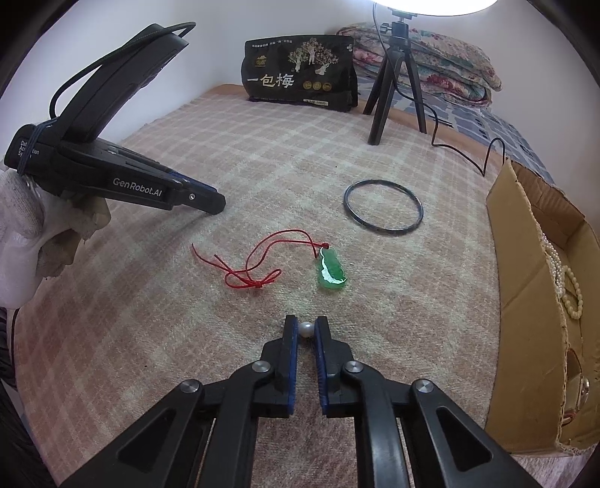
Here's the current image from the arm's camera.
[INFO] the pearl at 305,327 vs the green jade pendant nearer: the pearl
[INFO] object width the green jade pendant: 1.5 cm
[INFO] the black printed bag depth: 32.0 cm
